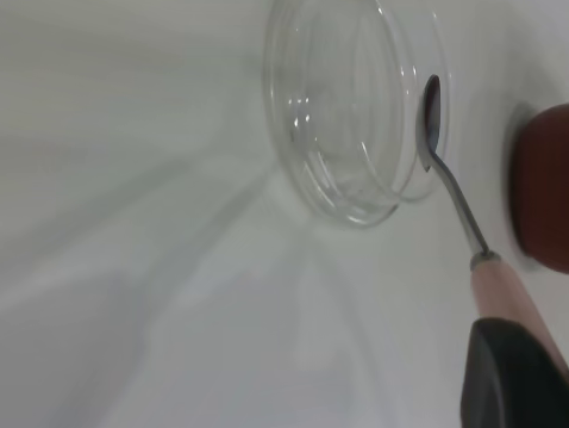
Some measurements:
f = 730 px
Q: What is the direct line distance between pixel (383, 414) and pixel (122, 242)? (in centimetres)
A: 14
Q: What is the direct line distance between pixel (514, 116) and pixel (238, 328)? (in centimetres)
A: 24
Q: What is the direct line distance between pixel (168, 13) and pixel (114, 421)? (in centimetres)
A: 10
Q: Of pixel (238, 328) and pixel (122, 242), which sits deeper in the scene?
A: pixel (238, 328)
